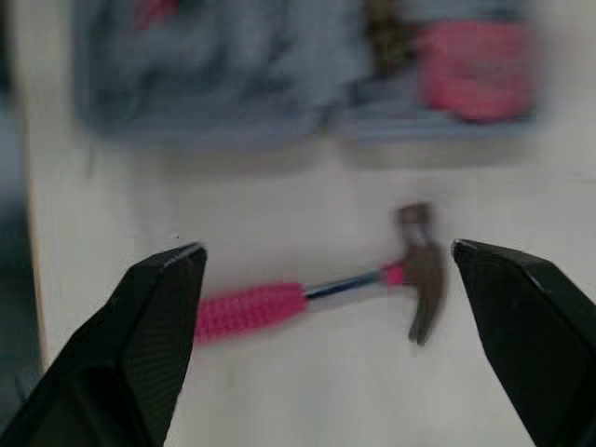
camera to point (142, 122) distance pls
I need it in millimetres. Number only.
185
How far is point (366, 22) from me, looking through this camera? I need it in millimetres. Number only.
205
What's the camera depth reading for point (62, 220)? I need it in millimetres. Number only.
184
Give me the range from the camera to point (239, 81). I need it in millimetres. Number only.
194
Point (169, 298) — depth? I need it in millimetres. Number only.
74
